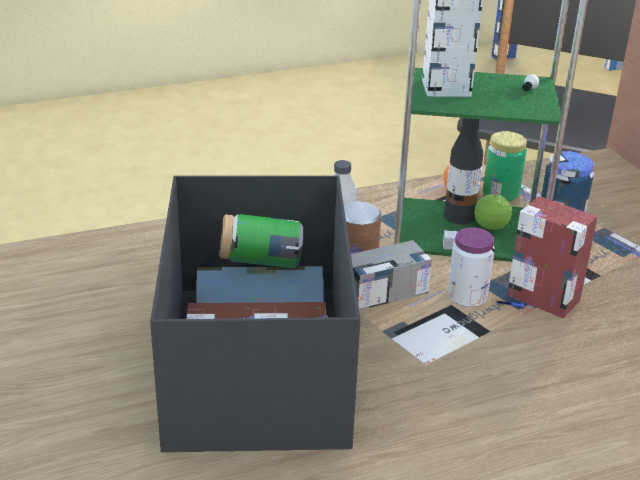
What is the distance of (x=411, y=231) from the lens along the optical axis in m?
1.80

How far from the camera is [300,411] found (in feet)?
4.21

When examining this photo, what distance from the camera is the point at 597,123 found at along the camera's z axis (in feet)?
8.97

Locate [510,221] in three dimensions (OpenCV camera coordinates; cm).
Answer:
(36.2, -3.5, 184.3)

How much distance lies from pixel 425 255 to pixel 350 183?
0.19m

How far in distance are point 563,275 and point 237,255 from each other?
52.4 cm

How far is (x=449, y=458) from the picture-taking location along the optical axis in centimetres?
131.3

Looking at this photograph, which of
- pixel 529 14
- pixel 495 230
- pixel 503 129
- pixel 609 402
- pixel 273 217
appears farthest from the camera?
pixel 529 14

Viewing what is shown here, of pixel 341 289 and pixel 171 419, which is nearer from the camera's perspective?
pixel 171 419

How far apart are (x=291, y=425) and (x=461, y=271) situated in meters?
0.44

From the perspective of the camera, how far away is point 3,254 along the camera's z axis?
1711 mm

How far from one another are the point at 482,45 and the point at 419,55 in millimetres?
344

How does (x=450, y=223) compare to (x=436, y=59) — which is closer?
(x=436, y=59)

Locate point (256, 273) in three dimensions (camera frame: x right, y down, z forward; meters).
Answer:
(-0.099, 0.052, 1.513)

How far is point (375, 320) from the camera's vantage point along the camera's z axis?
5.165 feet

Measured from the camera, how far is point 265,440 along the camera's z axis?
4.285 ft

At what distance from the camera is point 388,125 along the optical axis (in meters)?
3.77
